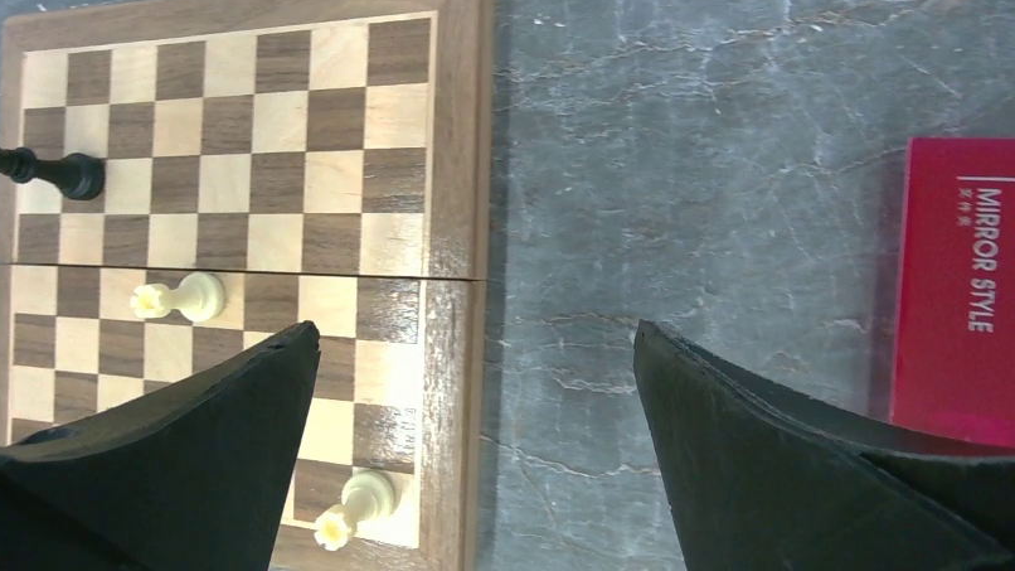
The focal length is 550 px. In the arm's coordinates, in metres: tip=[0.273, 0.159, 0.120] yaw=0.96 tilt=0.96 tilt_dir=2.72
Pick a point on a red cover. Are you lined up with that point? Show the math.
Red cover: pixel (953, 372)
Where the gripper would land if it went straight down: (538, 318)
Offset right in the image: about 0.161 m
Offset up in the image: about -0.019 m
Image right, in the arm's axes = (cos(yaw), sin(yaw)) = (cos(0.96), sin(0.96)) = (0.574, 0.819)
Image up, in the arm's axes = (-sin(yaw), cos(yaw)) = (-0.819, 0.574)
Move = offset right * image right + offset up * image up = 0.161 * (0.574, 0.819) + (-0.019) * (-0.819, 0.574) = (0.108, 0.121) m
New position = tip + move = (0.273, 0.159) + (0.108, 0.121) = (0.381, 0.280) m
Distance to move = sqrt(0.108^2 + 0.121^2) = 0.162 m
Lined up (within 0.02 m)? 0.162 >= 0.02, so no
